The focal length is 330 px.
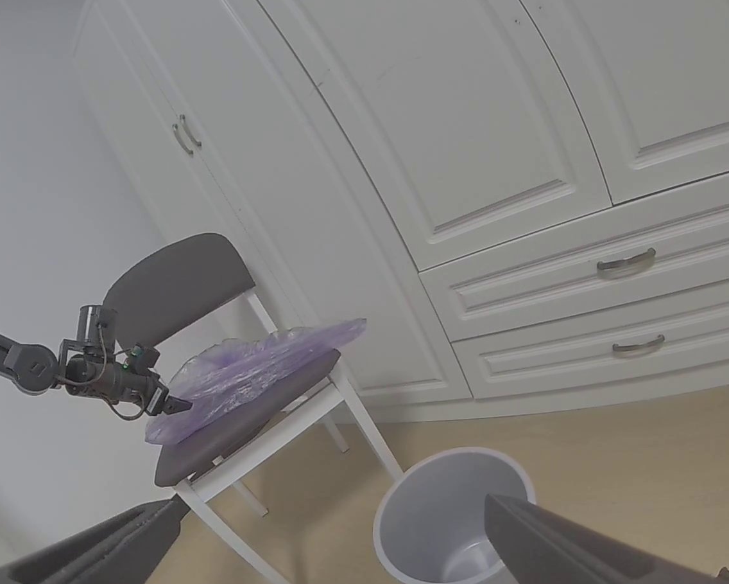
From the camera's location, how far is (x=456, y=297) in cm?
71.4

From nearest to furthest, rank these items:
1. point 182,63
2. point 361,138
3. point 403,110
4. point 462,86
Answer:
point 462,86
point 403,110
point 361,138
point 182,63

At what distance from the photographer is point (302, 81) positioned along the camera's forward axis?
63.2cm

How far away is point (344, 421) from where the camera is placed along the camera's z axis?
111.0cm

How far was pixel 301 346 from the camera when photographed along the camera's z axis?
1.846 feet

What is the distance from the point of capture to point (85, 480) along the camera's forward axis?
0.76 m

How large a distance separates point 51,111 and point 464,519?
1770 mm

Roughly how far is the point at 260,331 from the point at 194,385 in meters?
0.54

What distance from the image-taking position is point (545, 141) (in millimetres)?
515

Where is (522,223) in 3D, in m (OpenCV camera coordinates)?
(0.289, -0.129, 0.591)

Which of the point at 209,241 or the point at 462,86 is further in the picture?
the point at 209,241

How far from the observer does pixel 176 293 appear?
758mm

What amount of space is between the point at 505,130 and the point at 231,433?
2.208ft

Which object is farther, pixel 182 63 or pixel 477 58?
pixel 182 63

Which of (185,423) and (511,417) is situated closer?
(185,423)

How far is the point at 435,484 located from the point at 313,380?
0.27 metres

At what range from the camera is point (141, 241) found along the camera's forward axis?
105.4cm

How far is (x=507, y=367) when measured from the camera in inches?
29.06

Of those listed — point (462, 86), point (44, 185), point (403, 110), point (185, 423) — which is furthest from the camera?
point (44, 185)

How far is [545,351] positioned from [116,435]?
130.4 centimetres

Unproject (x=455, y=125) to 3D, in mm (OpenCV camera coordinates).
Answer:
(164, -296, 567)

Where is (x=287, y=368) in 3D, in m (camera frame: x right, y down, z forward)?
(-0.125, 0.124, 0.526)

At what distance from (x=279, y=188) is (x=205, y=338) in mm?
736
